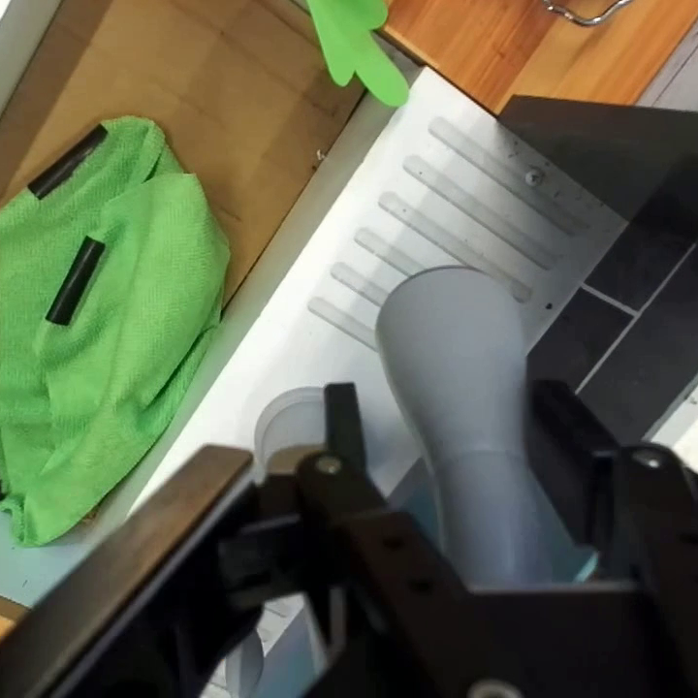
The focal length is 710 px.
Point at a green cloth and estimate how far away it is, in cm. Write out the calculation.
Pixel: (111, 320)
Endpoints: (67, 531), (128, 116)
Size in pixels = sqrt((128 - 67)^2 + (531 - 116)^2) = 419 px
Real size: about 22.8 cm
Depth = focal length * real size / size in pixels = 710 * 22.8 / 419 = 38.6 cm
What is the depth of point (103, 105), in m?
0.360
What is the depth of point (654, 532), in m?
0.095
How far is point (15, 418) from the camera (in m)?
0.384
